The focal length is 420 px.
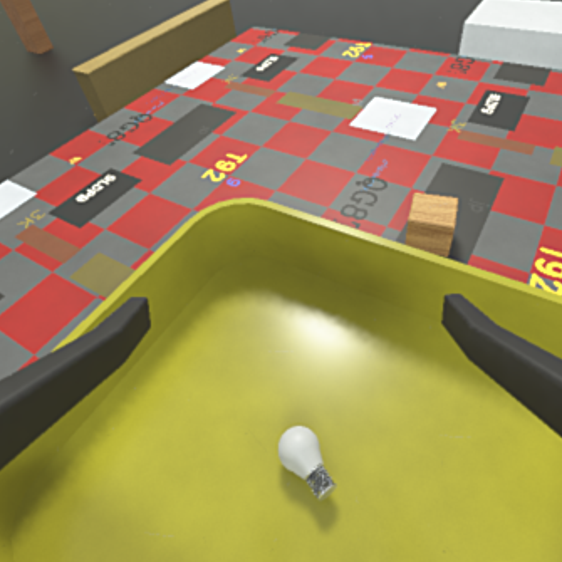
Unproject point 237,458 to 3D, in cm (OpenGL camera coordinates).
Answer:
(-2.4, -9.7, -24.4)

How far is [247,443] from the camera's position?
0.816 ft

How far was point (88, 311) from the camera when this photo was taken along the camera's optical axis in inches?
12.96

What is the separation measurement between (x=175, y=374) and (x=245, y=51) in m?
0.52

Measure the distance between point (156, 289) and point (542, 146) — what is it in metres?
0.38

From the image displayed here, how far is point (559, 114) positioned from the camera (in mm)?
415

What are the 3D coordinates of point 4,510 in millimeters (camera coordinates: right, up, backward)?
(-141, -116, -236)

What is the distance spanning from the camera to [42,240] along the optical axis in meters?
0.39

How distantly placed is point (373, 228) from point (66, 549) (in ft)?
0.92

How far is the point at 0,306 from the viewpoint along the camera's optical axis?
344 millimetres

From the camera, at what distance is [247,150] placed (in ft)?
1.45

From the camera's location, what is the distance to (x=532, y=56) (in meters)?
1.05

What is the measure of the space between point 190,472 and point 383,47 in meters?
0.57

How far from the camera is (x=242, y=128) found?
1.542ft

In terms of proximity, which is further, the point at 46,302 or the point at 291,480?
the point at 46,302
